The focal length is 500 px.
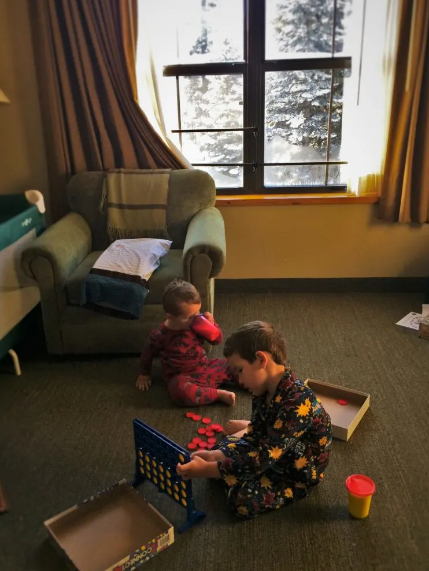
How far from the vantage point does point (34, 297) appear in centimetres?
271

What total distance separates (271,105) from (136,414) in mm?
2135

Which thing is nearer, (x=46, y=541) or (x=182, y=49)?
(x=46, y=541)

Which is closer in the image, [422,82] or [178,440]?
[178,440]

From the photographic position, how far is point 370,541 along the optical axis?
153cm

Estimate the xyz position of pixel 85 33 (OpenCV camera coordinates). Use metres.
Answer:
(-0.76, -1.48, 2.96)

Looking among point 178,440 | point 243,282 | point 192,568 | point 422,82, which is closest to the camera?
point 192,568

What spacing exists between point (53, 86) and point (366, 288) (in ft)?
7.73

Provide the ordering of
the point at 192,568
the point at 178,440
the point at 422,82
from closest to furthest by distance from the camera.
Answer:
the point at 192,568 < the point at 178,440 < the point at 422,82

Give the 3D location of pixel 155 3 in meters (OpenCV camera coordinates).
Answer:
(-0.35, -1.67, 2.98)

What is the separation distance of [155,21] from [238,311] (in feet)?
5.97

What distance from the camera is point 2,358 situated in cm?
256

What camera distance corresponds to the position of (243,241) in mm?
3358

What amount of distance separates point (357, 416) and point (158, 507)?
2.75 ft

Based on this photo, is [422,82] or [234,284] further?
[234,284]

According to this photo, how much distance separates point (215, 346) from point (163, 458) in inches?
43.4

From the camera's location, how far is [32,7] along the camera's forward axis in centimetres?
296

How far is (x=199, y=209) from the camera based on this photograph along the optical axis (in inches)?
117

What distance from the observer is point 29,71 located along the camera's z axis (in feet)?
10.2

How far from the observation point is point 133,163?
3.15 metres

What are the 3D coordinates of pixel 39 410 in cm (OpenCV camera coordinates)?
(-76, 55, 220)

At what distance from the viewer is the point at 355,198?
318 cm

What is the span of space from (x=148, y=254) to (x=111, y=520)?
1.35 metres
